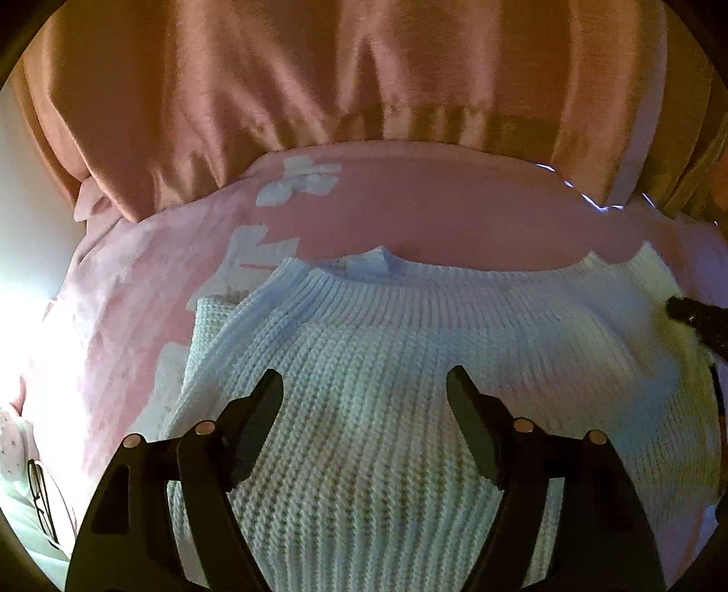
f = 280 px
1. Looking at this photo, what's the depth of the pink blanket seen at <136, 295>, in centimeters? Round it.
23 cm
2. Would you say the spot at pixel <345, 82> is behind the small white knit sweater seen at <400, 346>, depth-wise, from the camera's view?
yes
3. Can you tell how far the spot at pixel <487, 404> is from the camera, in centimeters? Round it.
8 cm
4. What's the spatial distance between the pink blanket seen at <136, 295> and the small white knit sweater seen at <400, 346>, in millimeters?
278 mm
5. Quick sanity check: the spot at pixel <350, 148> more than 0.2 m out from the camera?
yes
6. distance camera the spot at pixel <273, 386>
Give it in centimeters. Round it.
10 cm
